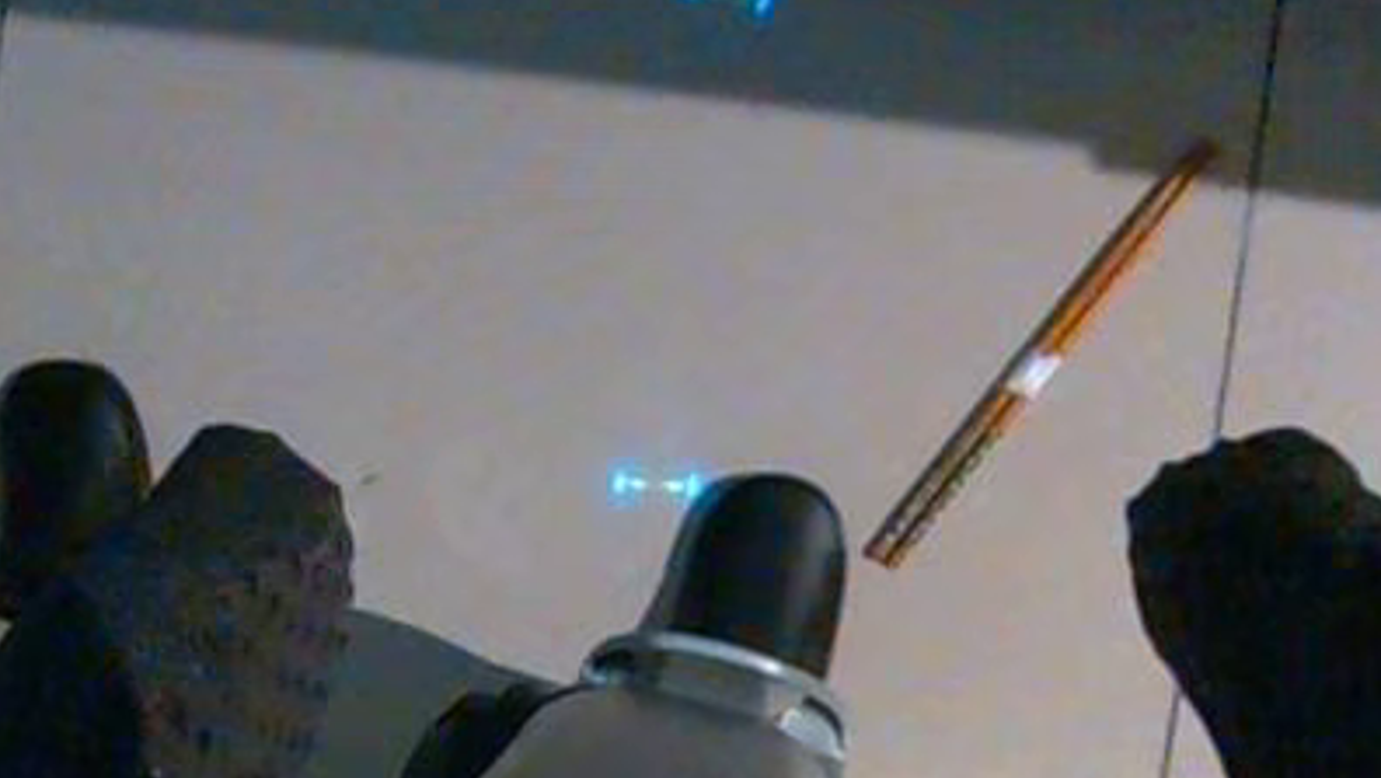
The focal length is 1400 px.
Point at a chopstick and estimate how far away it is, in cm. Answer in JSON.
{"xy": [1047, 357], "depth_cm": 59.6}
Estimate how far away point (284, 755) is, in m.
0.09
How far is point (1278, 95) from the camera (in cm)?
58.5
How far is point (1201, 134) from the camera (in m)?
0.59
